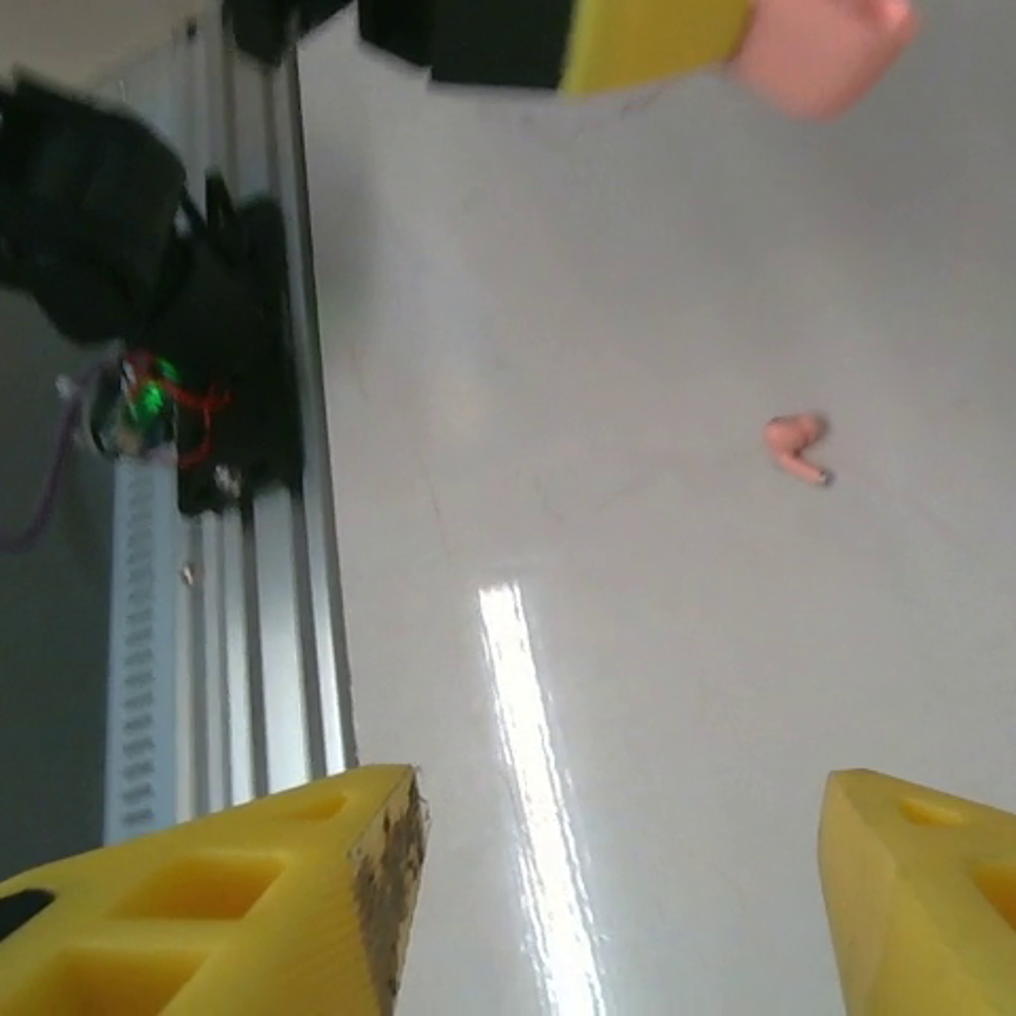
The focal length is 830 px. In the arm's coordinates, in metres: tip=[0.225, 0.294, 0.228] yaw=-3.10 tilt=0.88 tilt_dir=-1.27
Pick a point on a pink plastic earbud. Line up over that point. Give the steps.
Pink plastic earbud: at (790, 434)
Going straight down, the gripper lands at: (801, 829)
Offset right in the image ~ 0.007 m
Offset up in the image ~ 0.146 m
Image right, in the arm's axes = (cos(yaw), sin(yaw)) = (cos(-3.10), sin(-3.10)) = (-0.999, -0.042)
Image up, in the arm's axes = (-sin(yaw), cos(yaw)) = (0.042, -0.999)
Move = offset right * image right + offset up * image up = 0.007 * (-0.999, -0.042) + 0.146 * (0.042, -0.999) = (-0.001, -0.146) m
Goal = tip + move = (0.225, 0.294) + (-0.001, -0.146) = (0.224, 0.148) m
Length of the move = sqrt((-0.001)**2 + (-0.146)**2) = 0.146 m
Lined up before the move (within 0.02 m)? 0.146 >= 0.02, so no
